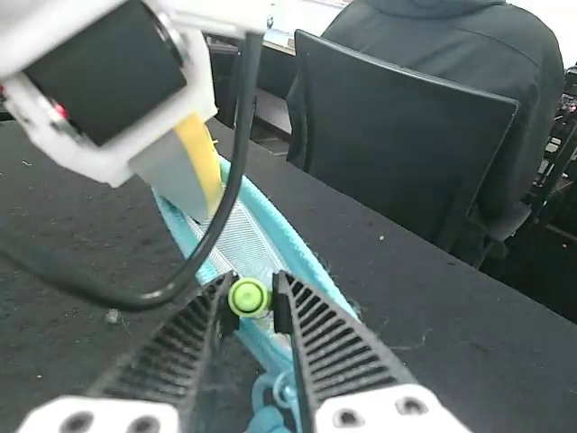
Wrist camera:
Operator: Depth of the surface at <539, 392> from the viewer, in cm? Return JSON.
Robot: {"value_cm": 32.5}
Operator: How far is the green pen at <248, 299> from where the picture was taken, in cm? Return JSON.
Robot: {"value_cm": 12.4}
Operator: is the surface at <485, 160> behind the surface at <96, 265> depth-wise
Return JSON.
Robot: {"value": true}
Operator: Can you tell if the surface at <334, 207> is closer to the camera than the surface at <473, 75>? Return JSON.
Robot: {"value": true}
Operator: What's the depth to the surface at <430, 345>, in cm? Return JSON.
Robot: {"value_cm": 34.7}
